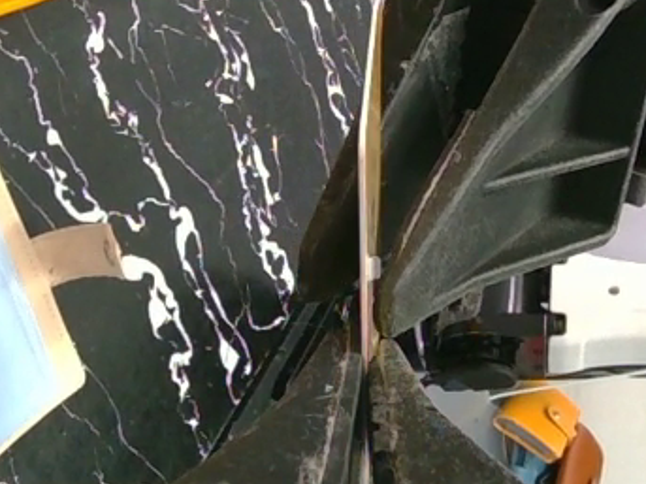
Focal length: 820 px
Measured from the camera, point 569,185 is 19.8 cm away.
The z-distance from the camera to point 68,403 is 33.8 cm.
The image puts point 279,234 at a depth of 50.7 cm.
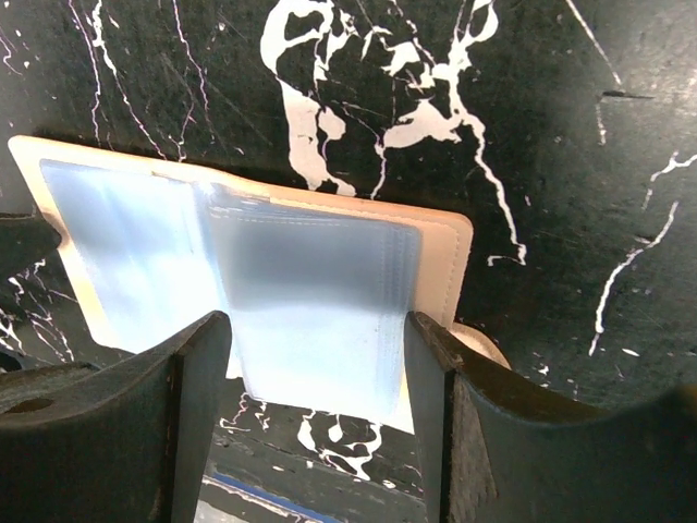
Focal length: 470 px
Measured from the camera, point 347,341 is 17.0 cm away.
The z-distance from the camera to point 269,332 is 17.9 cm.
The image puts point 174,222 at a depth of 16.1 cm.
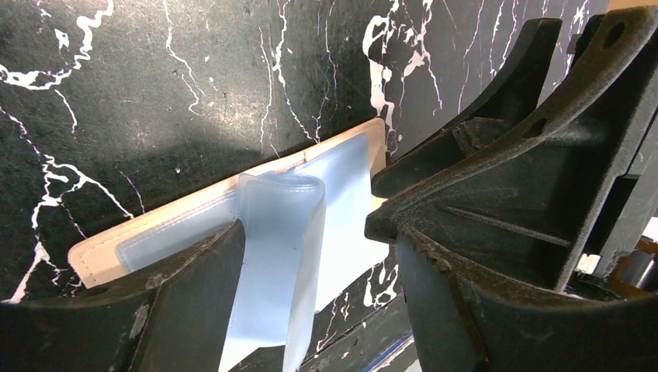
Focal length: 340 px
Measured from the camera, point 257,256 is 16.7 cm away.
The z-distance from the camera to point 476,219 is 13.8 cm.
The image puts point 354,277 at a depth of 23.5 cm.
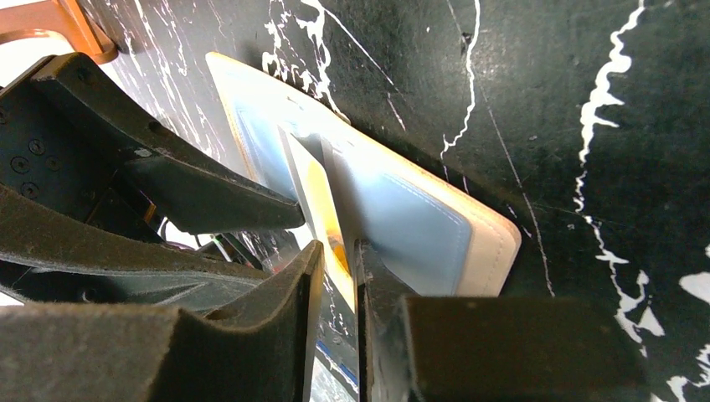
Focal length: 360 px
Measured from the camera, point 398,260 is 13.4 cm away.
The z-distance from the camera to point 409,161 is 10.7 cm.
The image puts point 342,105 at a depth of 12.3 cm.
